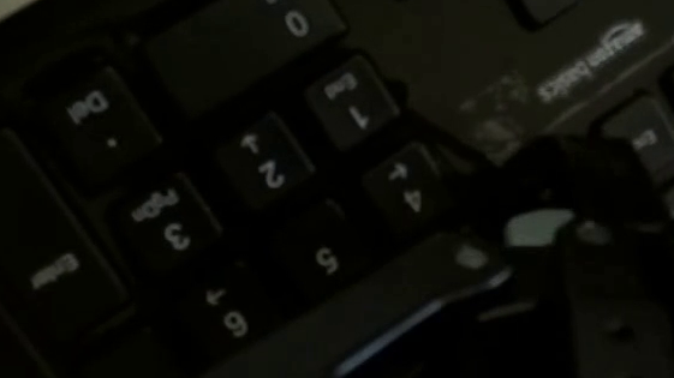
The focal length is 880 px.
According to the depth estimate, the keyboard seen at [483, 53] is 166 mm from the camera.
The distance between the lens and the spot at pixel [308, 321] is 109 mm.
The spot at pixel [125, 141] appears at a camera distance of 156 mm.
